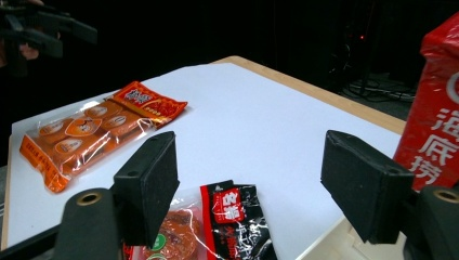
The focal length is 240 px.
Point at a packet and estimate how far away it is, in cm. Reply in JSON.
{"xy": [74, 139], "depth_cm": 37.7}
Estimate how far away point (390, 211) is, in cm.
6.8
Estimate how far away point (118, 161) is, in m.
0.361
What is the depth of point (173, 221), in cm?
24.9
